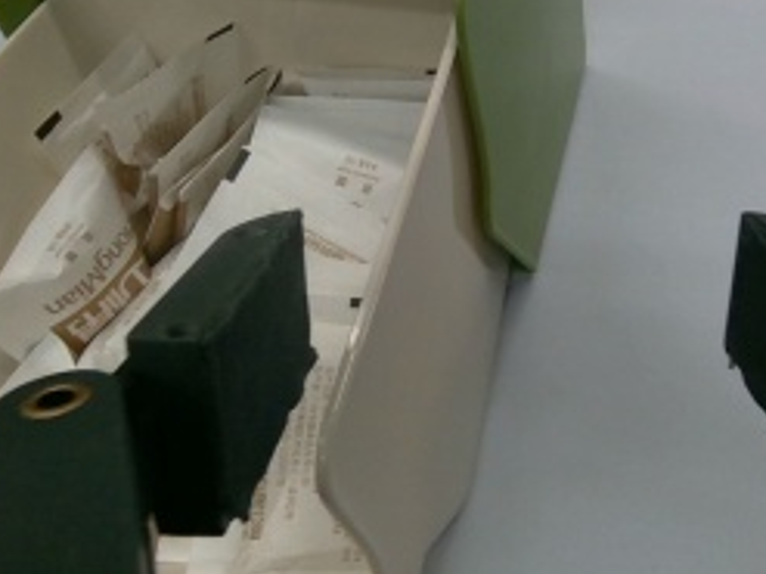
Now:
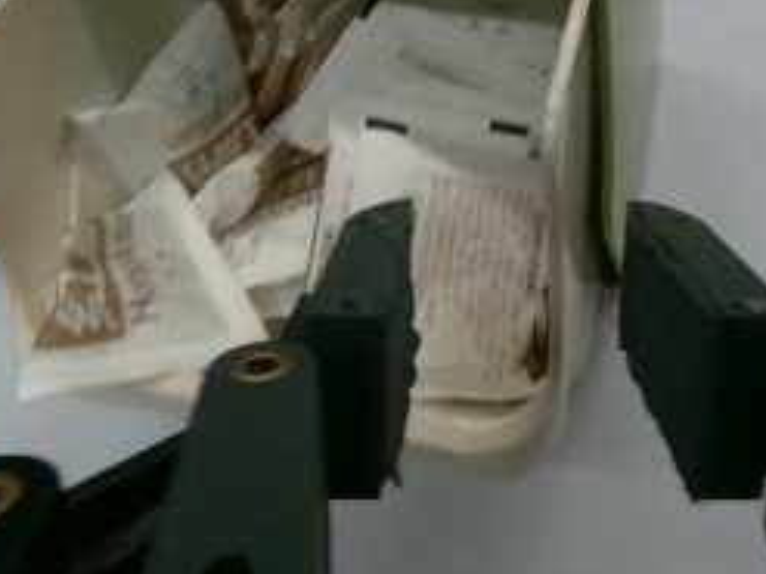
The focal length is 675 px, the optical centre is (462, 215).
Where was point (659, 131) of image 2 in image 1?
[579, 133]
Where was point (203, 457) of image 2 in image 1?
on the gripper
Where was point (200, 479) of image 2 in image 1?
on the gripper
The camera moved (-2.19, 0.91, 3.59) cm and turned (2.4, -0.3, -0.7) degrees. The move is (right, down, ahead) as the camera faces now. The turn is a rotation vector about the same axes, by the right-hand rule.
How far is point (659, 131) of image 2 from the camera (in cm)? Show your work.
Same point in image 1: (579, 133)
Lens distortion: small
Corrected for the turn = (579, 133) rotated by (-2.4, 0.3, 0.7) degrees = (583, 163)
Parallax in x = 583 - 659 = -76 px
Pixels from centre = 583 - 462 = 121 px
Depth = (focal length * move right - pixels from centre * move ahead) / parallax = (675 * (-2.19) - 121 * 3.59) / (-76) = (-1478.25 - 434.39) / (-76) = -1912.64 / (-76) = 25.2 cm
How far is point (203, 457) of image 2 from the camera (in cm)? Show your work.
Same point in image 1: it moves with the camera, so can't triangulate
Depth by eye ~ 5.9 cm
